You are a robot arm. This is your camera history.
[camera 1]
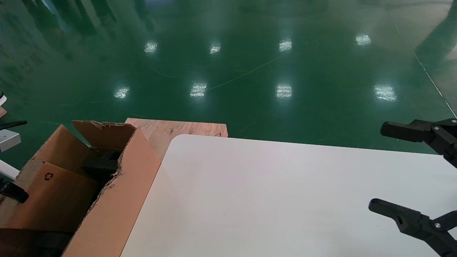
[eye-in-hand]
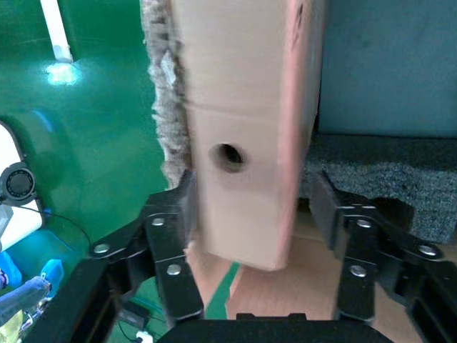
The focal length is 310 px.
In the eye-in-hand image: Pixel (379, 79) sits 324 millimetres from the camera.
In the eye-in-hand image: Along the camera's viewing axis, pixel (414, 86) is 316 millimetres out.
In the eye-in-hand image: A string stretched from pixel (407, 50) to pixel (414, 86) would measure 37 millimetres.
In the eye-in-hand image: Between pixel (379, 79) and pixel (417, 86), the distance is 38 millimetres.
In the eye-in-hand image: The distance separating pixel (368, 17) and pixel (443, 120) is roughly 133 millimetres.
